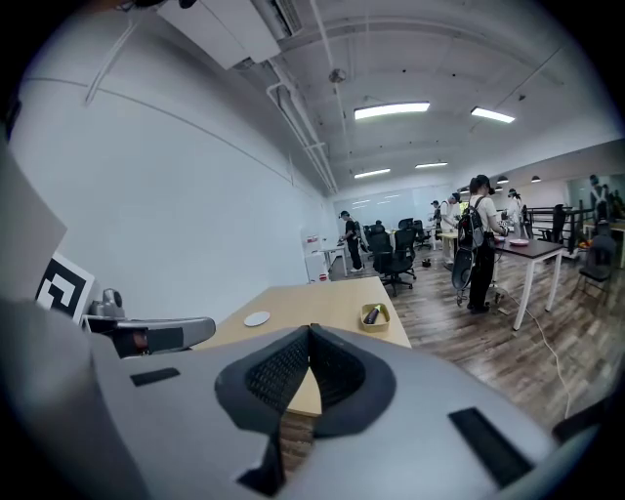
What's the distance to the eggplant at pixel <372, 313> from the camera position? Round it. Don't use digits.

two feet

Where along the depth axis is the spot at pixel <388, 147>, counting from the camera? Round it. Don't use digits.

thirteen feet

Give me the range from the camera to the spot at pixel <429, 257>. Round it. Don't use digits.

eleven feet

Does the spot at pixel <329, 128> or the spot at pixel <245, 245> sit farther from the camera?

the spot at pixel <329, 128>

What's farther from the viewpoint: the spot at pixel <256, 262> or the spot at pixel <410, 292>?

the spot at pixel <410, 292>

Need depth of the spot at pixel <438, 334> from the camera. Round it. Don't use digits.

three feet

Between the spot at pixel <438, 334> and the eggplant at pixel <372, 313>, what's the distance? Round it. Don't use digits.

four feet

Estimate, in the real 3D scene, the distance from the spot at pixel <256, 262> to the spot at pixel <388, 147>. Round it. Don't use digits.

seventeen feet

